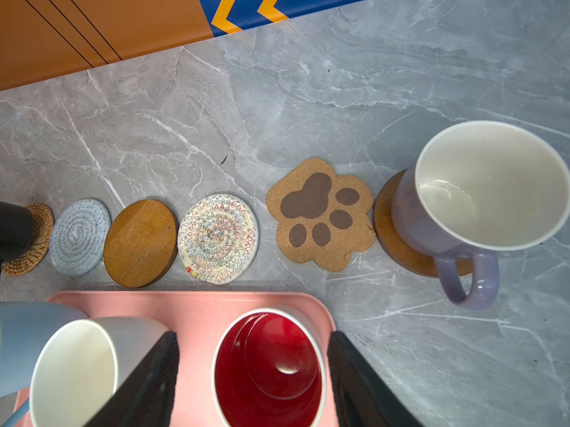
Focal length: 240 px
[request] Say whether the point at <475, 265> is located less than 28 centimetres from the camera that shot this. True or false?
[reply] True
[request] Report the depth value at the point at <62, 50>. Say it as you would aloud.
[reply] Forty-one centimetres
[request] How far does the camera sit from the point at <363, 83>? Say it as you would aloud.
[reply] Thirty-three centimetres
